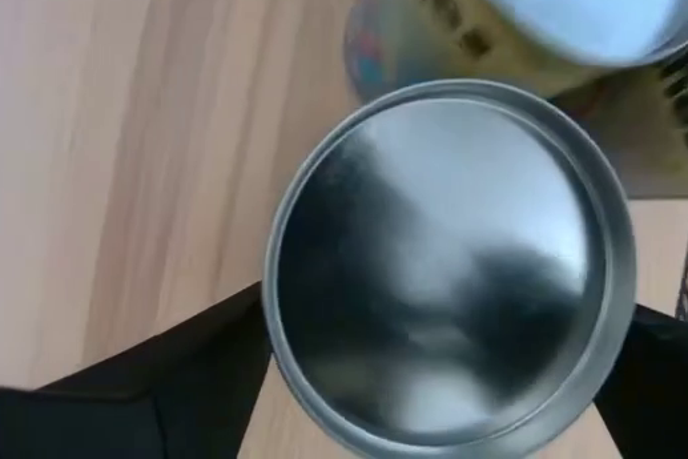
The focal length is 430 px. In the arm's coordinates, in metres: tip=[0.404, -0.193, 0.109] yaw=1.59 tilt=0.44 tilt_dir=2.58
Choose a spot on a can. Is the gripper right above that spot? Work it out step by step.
Can: pixel (450, 270)
Going straight down, the gripper lands at: (426, 295)
Offset right in the image ≈ -0.005 m (measured in the arm's xy plane; from this camera angle, the point appears right of the landing spot)
Offset up in the image ≈ 0.009 m
Image right, in the arm's axes = (cos(yaw), sin(yaw)) = (cos(1.59), sin(1.59)) = (-0.019, 1.000)
Image up, in the arm's axes = (-sin(yaw), cos(yaw)) = (-1.000, -0.019)
Move = offset right × image right + offset up × image up = -0.005 × (-0.019, 1.000) + 0.009 × (-1.000, -0.019) = (-0.009, -0.005) m
Goal = tip + move = (0.404, -0.193) + (-0.009, -0.005) = (0.395, -0.198) m
Distance to move = √((-0.009)² + (-0.005)²) = 0.010 m
Lined up (within 0.02 m)? 0.010 < 0.02, so yes
